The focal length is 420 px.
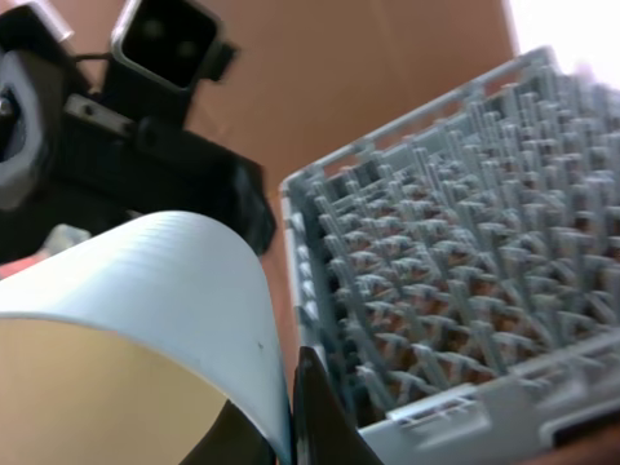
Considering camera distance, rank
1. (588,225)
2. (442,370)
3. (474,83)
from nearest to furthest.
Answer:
(442,370) < (588,225) < (474,83)

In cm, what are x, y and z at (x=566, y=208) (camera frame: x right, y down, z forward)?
(29.5, -2.8, 50.5)

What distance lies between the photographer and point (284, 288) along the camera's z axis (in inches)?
26.46

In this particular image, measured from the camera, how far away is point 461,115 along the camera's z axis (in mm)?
693

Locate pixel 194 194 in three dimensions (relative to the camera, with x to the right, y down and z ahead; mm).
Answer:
(-64, -21, 228)

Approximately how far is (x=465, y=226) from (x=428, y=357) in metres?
0.194

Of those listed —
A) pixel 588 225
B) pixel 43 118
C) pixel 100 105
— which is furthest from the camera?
pixel 588 225

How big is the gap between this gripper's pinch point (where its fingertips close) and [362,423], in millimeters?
376

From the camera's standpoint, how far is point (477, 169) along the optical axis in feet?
2.079

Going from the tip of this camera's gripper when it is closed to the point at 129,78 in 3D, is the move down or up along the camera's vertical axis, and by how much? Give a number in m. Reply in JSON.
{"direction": "up", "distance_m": 0.112}

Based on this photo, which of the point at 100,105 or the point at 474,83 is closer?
the point at 100,105

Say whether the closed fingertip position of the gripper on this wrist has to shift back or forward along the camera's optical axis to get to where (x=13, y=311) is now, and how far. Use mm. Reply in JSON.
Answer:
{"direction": "back", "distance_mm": 34}

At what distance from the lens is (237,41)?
767 millimetres

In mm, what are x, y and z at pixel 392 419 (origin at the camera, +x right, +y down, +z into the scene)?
(62, 142, 323)

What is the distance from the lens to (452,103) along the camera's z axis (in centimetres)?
68.9

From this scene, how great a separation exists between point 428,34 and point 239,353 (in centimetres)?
87.2

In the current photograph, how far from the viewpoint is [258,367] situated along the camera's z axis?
8.3cm

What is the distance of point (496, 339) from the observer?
0.431 metres

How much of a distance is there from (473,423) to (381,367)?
14.2cm

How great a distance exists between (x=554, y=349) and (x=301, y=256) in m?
0.301

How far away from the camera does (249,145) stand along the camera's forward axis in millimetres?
873

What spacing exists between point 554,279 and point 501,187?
0.164 metres

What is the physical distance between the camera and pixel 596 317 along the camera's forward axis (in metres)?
0.401

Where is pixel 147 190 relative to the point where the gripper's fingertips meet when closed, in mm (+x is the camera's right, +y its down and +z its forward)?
(-79, -57, 122)

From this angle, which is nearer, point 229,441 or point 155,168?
point 229,441

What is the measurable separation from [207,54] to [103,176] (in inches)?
3.16

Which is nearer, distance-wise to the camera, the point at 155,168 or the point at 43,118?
the point at 43,118
